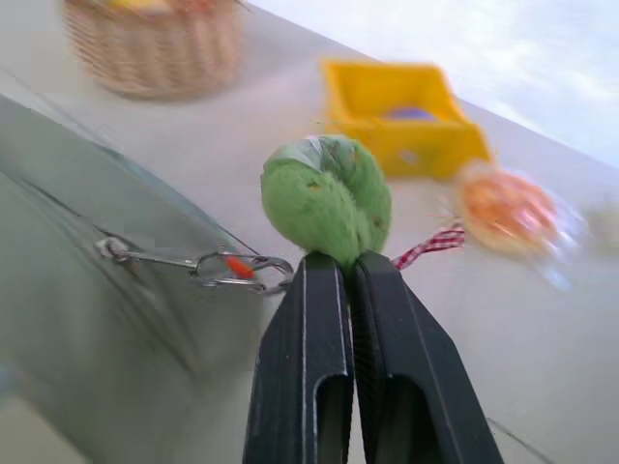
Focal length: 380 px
Between the green plush keychain near (326, 193) and the spot at pixel (310, 298), the greater distance from the camera belongs to the green plush keychain near (326, 193).
Straight-line distance, the spot at pixel (336, 98) to the green plush keychain near (326, 193): 12.3 inches.
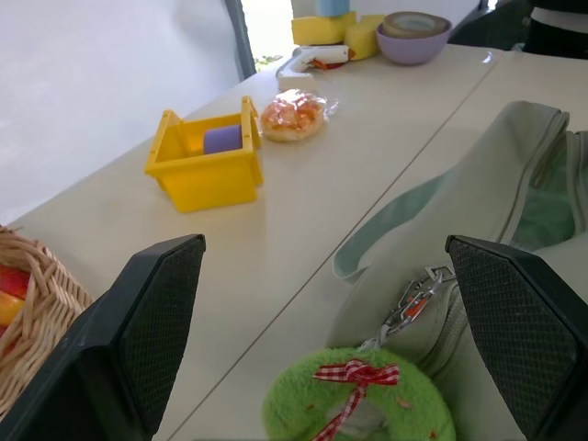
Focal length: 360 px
Between the red checked bow near (359, 373) and the spot at pixel (397, 191), the greater distance from the camera belongs to the spot at pixel (397, 191).
Straight-line distance, the red checked bow near (359, 373) to the spot at pixel (378, 174): 12.9 inches.
